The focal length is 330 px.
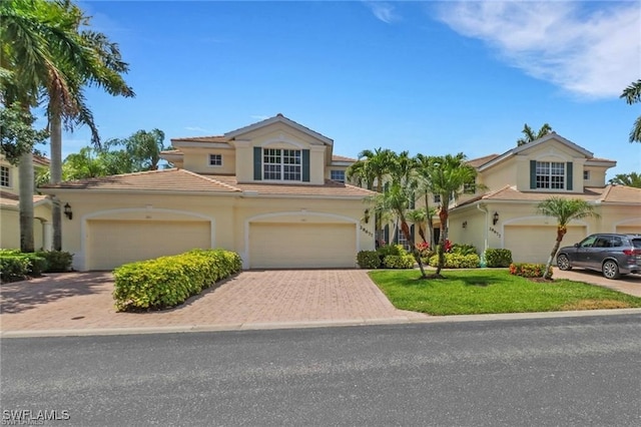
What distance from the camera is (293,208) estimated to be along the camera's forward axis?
16.4 m

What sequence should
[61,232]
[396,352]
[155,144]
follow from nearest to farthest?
[396,352]
[61,232]
[155,144]

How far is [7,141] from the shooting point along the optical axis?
11008mm

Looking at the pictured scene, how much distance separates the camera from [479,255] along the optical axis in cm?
1856

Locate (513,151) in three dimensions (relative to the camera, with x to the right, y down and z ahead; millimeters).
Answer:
(11228, -3587, 19375)

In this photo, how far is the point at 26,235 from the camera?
14.3 m

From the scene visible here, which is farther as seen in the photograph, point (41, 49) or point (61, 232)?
point (61, 232)

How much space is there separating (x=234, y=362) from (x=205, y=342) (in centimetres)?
117

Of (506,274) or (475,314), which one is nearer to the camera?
(475,314)

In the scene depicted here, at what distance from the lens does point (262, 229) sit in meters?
16.4

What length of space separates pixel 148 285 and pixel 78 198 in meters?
9.75

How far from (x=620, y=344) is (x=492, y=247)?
12.8m

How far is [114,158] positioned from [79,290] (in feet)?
86.1

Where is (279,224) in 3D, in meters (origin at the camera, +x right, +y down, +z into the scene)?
(-2.01, 0.52, 16.52)

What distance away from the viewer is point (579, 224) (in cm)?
1836

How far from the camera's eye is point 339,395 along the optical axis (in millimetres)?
3943

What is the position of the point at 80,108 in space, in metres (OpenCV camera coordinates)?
(-12.07, -5.26, 16.73)

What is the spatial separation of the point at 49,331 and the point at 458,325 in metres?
8.11

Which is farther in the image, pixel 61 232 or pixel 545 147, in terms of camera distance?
pixel 545 147

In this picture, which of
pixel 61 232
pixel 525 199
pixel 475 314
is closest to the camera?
pixel 475 314

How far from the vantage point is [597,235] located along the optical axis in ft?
47.3

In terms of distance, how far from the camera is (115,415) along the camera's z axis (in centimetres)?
351

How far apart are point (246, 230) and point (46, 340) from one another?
10365 mm
